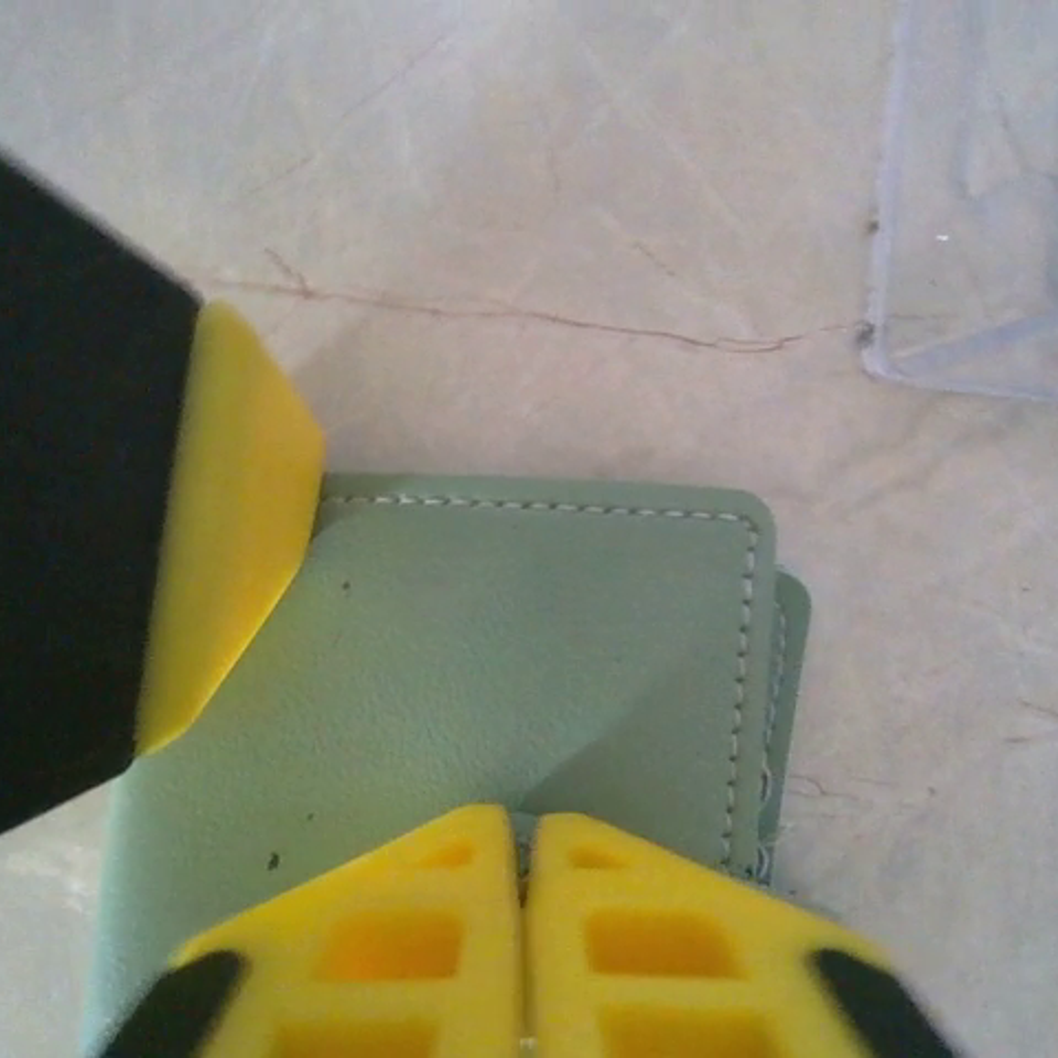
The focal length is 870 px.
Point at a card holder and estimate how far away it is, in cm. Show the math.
Pixel: (477, 662)
Endpoints: (119, 785), (776, 614)
Apparent span = sqrt((776 - 119)**2 + (785 - 614)**2) = 679 px
True span ~ 7.6 cm
Depth = focal length * true span / apparent span = 870 * 7.6 / 679 = 9.7 cm
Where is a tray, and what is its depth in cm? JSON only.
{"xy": [1050, 353], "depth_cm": 10.5}
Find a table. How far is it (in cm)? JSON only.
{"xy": [587, 177], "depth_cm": 10.9}
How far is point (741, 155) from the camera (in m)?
0.11
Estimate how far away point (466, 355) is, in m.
0.11
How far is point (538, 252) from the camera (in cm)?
11.0
